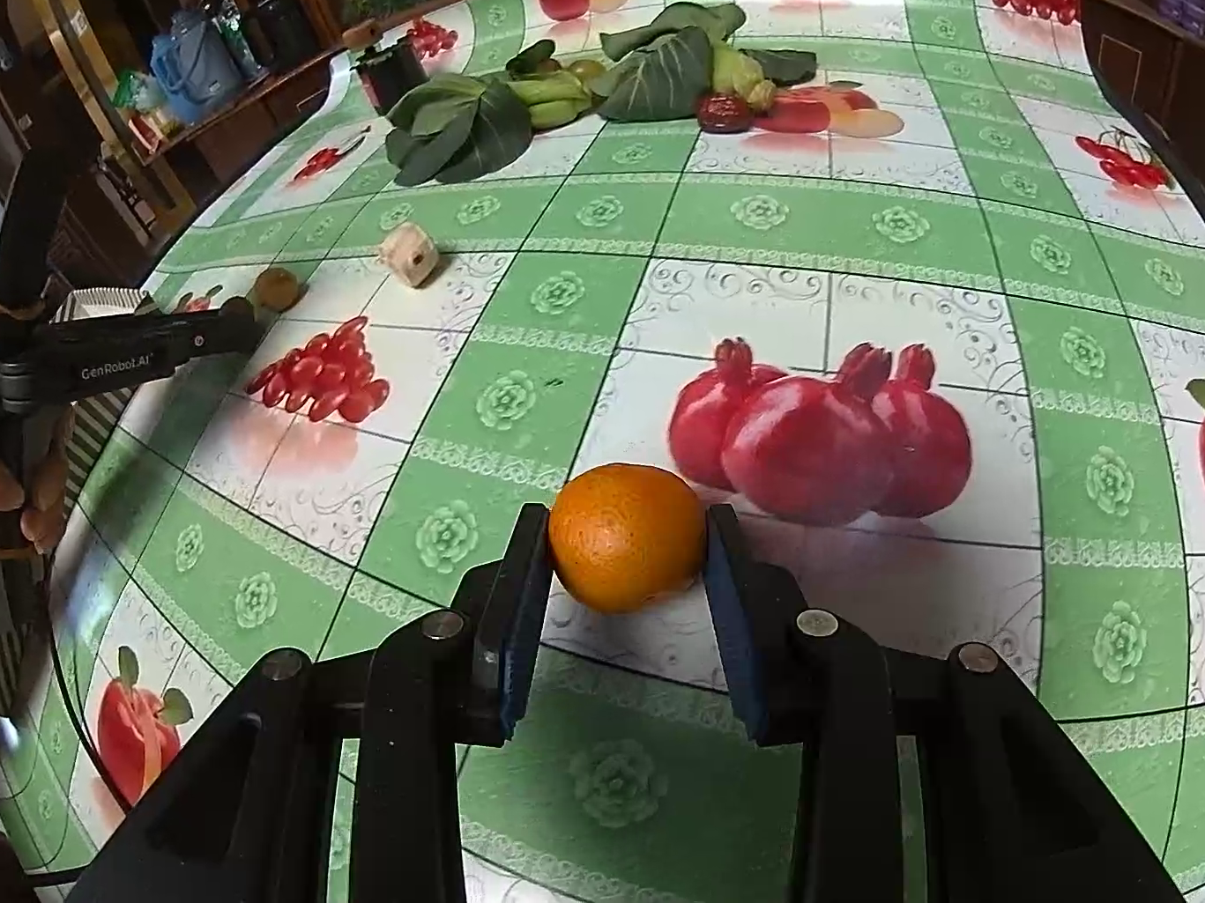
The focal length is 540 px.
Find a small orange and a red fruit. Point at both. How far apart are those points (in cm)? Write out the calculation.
Small orange: pixel (624, 527), depth ≈ 10.4 cm
Red fruit: pixel (928, 427), depth ≈ 13.7 cm
Difference across the image ≈ 8.9 cm
Depth difference = 13.7 - 10.4 = 3.3 cm
Straight-line distance = sqrt(difference across the image^2 + depth difference^2) = sqrt(8.9^2 + 3.3^2) = 9.5 cm
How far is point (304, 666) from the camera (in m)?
0.064
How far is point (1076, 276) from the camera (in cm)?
15.4
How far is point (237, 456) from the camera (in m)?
0.193
